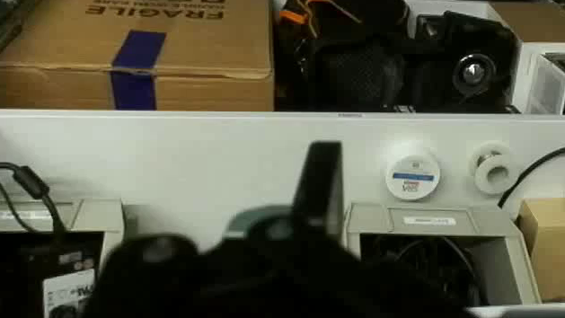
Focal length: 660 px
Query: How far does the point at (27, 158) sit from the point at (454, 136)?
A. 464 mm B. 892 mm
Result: A.
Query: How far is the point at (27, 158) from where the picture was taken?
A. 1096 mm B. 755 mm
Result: B.
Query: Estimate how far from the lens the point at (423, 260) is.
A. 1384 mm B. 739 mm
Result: B.
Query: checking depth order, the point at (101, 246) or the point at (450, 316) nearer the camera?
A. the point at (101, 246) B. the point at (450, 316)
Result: B.
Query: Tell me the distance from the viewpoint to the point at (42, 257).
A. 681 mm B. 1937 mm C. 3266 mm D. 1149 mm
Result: A.
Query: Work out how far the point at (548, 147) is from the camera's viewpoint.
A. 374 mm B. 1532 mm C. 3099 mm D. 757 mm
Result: D.
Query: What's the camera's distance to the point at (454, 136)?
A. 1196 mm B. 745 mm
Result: B.
